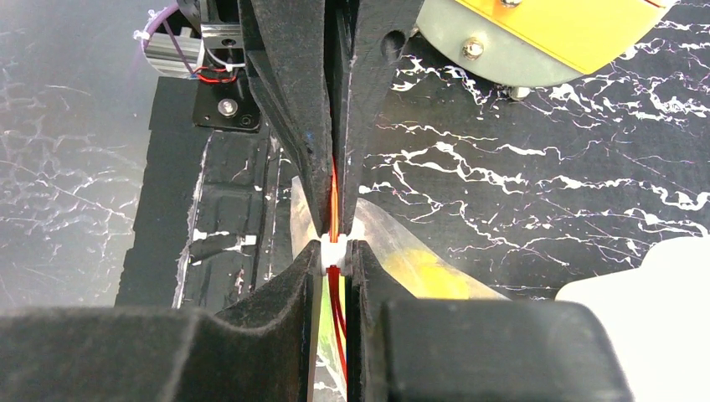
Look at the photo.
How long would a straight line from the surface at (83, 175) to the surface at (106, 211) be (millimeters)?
45 millimeters
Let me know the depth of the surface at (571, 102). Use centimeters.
46.6 centimeters
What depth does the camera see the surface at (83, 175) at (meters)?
0.352 meters
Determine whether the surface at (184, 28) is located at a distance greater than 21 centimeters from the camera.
yep
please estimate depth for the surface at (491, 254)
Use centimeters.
39.3 centimeters
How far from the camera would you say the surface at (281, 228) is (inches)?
14.5 inches
